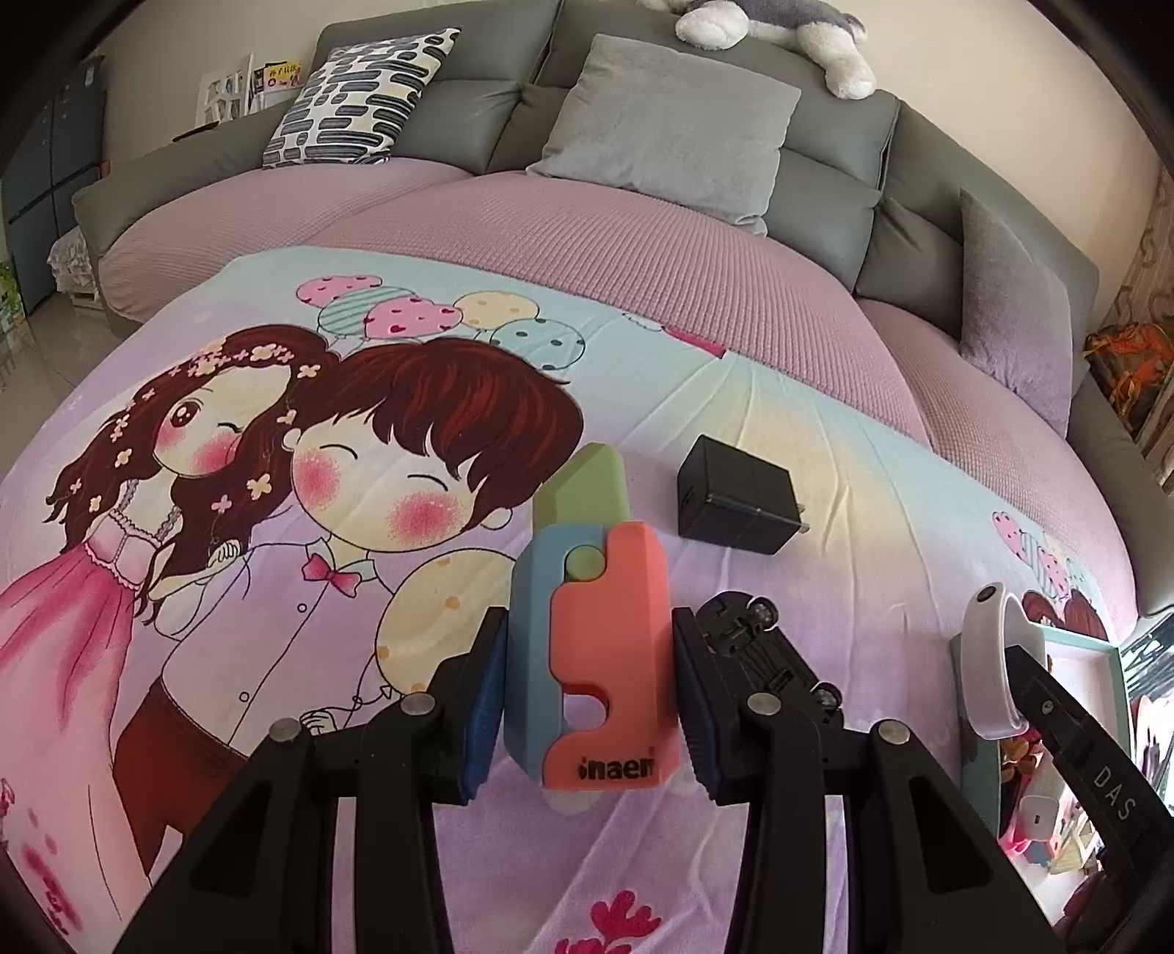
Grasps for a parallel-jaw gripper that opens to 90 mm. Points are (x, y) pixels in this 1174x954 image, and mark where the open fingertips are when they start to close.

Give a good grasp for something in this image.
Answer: [[649, 465], [810, 536]]

